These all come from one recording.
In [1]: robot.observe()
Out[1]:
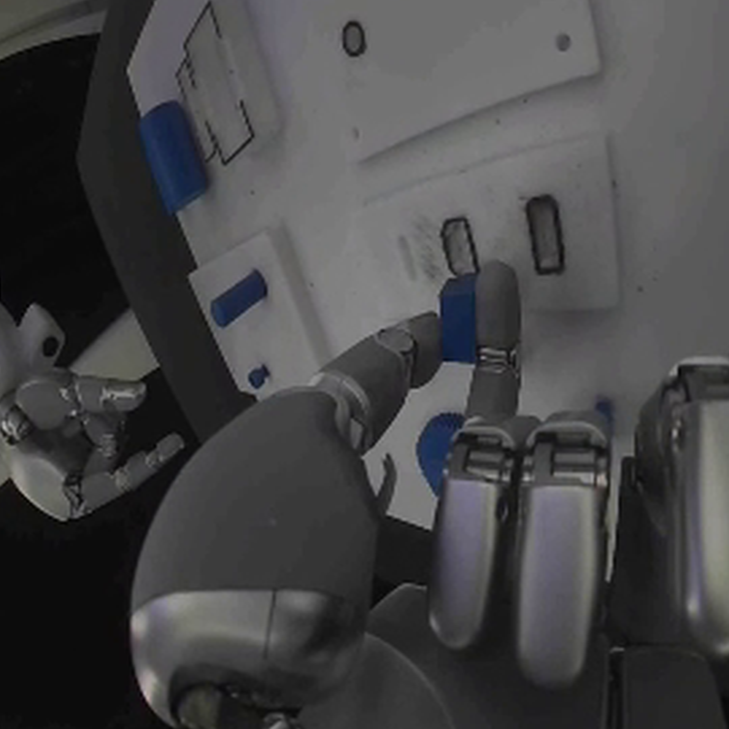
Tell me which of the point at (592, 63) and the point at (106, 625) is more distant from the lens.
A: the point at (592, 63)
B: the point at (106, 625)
B
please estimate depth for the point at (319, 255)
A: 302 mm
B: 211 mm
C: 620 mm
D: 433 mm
B
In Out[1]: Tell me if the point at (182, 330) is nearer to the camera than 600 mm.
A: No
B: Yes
B
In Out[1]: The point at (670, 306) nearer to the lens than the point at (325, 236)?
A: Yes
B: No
A
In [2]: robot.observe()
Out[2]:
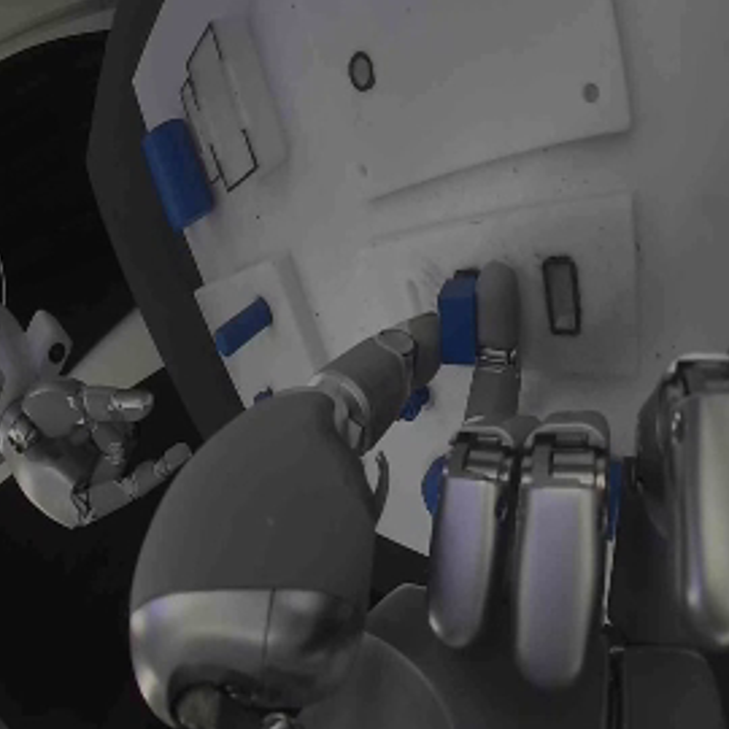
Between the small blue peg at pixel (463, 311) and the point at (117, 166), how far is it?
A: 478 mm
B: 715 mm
A
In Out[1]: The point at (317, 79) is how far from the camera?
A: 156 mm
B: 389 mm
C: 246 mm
A
